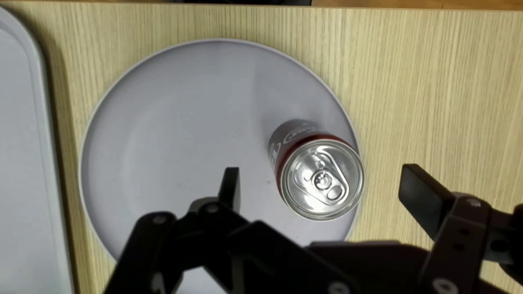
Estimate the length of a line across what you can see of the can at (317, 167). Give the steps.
Real span ≈ 5.4 cm
Opposite edges: (276, 179), (358, 156)
Span in the image = √((358 - 276)² + (179 - 156)²) = 85 px
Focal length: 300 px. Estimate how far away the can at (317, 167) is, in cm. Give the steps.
Depth = focal length × real span / span in the image = 300 × 5.4 / 85 = 19.1 cm
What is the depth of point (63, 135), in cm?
28.5
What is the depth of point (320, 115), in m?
0.280
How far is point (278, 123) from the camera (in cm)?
28.4
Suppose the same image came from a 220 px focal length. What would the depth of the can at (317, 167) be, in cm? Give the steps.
Depth = focal length × real span / span in the image = 220 × 5.4 / 85 = 14.0 cm
